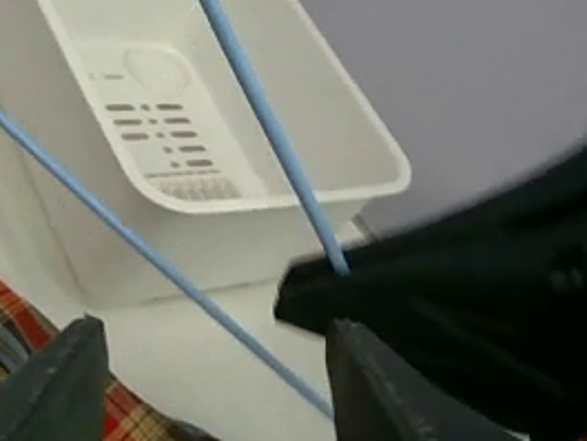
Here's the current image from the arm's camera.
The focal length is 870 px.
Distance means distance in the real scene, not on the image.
What's the distance between the spot at (249, 149) and the spot at (40, 244)? Answer in a sentence.

The distance of the spot at (249, 149) from the spot at (40, 244) is about 25.5cm.

How far does the spot at (129, 162) sit from the spot at (433, 282)? Answer in a sentence.

The Euclidean distance from the spot at (433, 282) to the spot at (129, 162) measures 38.7cm.

If you stretched a string from the spot at (280, 415) straight to the spot at (517, 109), how long would it be? Answer in a sentence.

The spot at (280, 415) and the spot at (517, 109) sit about 39.3cm from each other.

What's the range from the camera to the spot at (517, 109)? Answer in a sentence.

The z-distance from the camera to the spot at (517, 109) is 88.3cm.

Give the depth of the spot at (40, 244) relative to the camera. Answer in a sentence.

From the viewpoint of this photo, the spot at (40, 244) is 71.0cm away.

Camera-to-spot at (111, 388) range? Answer in a sentence.

The depth of the spot at (111, 388) is 54.0cm.

